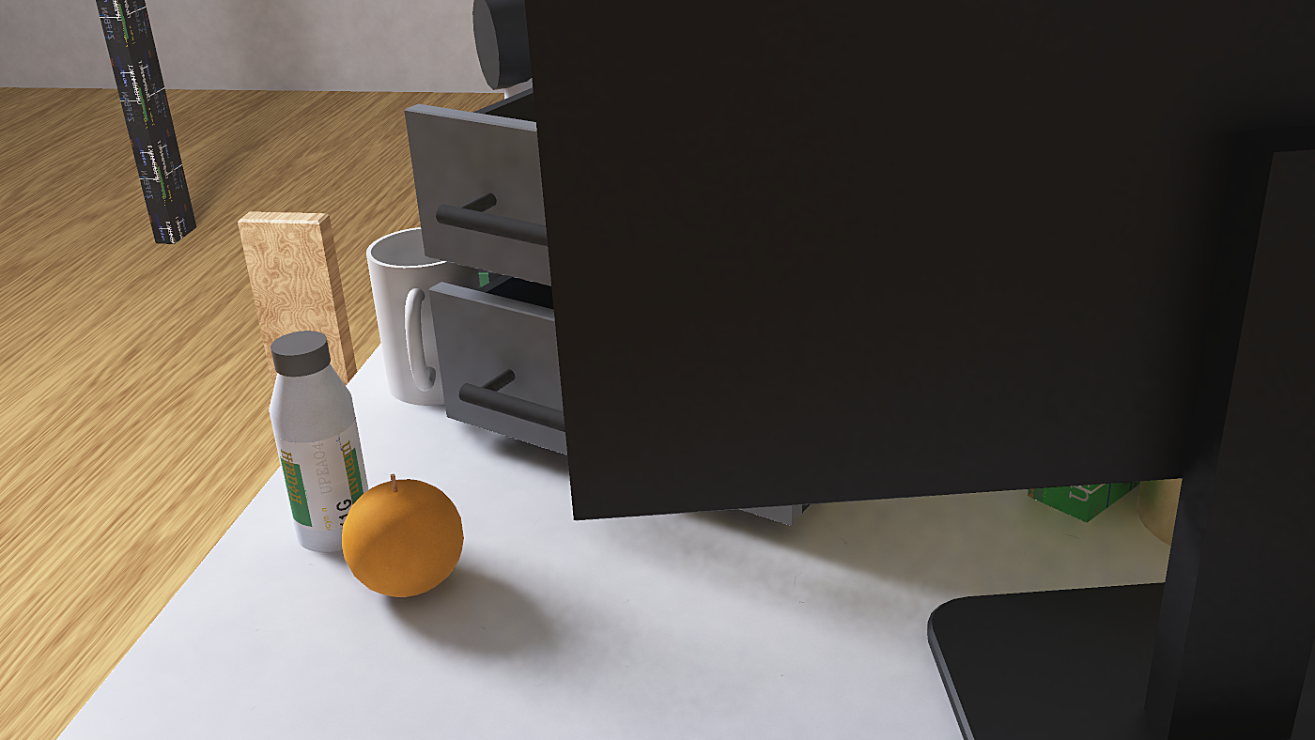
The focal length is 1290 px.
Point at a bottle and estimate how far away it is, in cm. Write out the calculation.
Location: (316, 439)
Edges: (296, 331), (339, 550)
Apparent span = √((339 − 296)² + (550 − 331)²) = 223 px
True span ≈ 12.9 cm
Depth = focal length × true span ÷ apparent span = 1290 × 12.9 ÷ 223 = 74.6 cm
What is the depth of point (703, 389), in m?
0.499
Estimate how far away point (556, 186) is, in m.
0.458
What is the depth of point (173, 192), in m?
3.248
